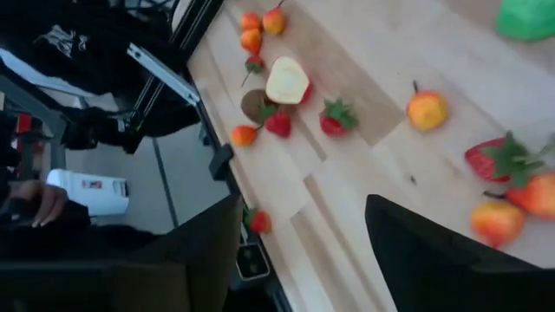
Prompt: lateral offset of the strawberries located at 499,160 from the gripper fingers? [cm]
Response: Right: 14.0cm

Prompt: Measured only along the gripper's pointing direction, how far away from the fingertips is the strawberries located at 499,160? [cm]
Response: Roughly 8.2cm

